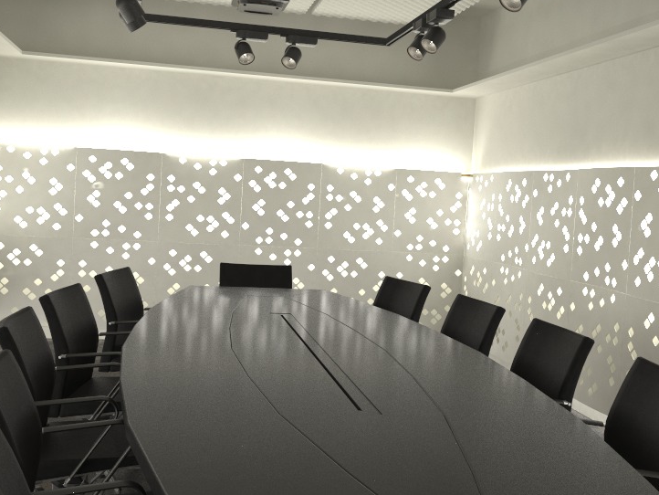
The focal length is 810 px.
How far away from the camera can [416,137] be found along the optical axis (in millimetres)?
6450

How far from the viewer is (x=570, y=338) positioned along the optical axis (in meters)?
2.79

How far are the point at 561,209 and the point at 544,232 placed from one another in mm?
245

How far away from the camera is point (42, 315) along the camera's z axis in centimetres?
590

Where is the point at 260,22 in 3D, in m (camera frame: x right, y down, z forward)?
(-0.53, -1.72, 6.15)

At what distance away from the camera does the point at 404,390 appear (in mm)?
2224

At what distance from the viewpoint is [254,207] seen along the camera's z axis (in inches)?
246

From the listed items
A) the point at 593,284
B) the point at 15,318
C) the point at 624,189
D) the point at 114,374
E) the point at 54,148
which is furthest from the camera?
the point at 54,148

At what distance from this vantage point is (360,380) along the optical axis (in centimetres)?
232

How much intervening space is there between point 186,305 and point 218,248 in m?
2.50

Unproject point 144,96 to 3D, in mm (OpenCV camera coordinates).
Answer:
(-1373, -1124, 6033)

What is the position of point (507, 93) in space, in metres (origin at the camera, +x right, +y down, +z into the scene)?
(1.31, -1.13, 5.88)

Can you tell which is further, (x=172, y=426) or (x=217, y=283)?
(x=217, y=283)

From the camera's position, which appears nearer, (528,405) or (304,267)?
(528,405)

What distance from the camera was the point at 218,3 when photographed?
5768 millimetres

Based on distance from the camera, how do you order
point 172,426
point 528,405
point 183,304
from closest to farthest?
point 172,426
point 528,405
point 183,304

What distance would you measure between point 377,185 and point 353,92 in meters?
0.76

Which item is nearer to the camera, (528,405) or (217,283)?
(528,405)

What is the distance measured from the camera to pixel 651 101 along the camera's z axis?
4.07 meters

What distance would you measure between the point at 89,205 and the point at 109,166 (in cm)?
34

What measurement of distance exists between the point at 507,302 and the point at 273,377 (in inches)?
147

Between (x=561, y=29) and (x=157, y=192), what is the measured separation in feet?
9.98

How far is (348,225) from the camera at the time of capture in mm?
6242
